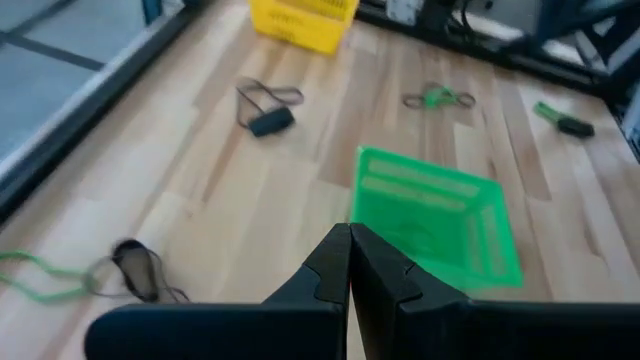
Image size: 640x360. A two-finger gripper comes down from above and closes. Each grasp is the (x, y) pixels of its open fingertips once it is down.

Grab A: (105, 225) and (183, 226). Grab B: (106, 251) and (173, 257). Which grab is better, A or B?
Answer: B

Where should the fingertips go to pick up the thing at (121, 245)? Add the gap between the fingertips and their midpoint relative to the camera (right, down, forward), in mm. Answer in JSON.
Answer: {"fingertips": [[102, 268], [171, 259]], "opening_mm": 51, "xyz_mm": [-150, 66, 262]}

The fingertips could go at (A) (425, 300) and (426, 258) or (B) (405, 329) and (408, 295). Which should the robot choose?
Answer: A

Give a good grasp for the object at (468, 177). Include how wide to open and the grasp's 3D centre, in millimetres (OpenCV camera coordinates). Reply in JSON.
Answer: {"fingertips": [[418, 261], [419, 291]], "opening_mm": 28, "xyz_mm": [87, 84, 290]}

